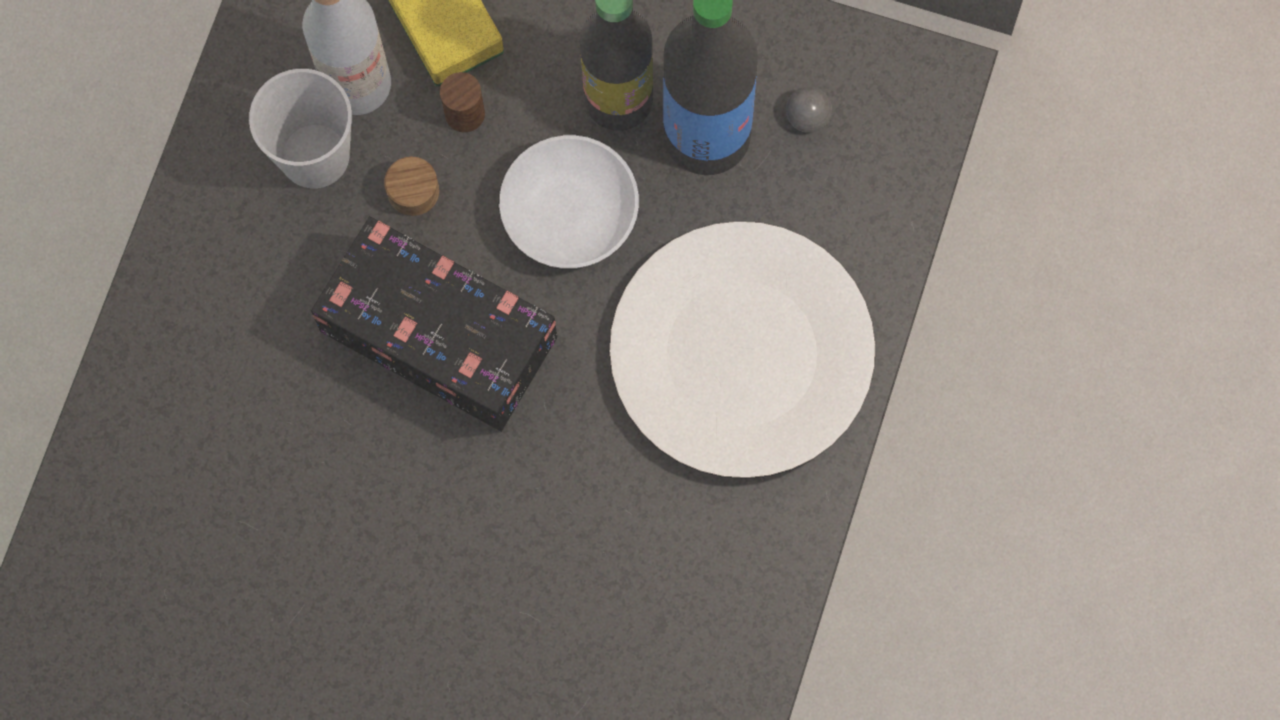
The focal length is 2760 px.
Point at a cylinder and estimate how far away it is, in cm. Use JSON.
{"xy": [462, 102], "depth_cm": 235.0}
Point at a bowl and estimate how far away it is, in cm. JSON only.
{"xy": [569, 201], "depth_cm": 237.9}
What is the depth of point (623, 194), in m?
2.37
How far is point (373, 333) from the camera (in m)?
2.28
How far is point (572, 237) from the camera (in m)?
2.37
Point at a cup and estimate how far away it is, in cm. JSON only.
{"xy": [303, 126], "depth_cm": 239.8}
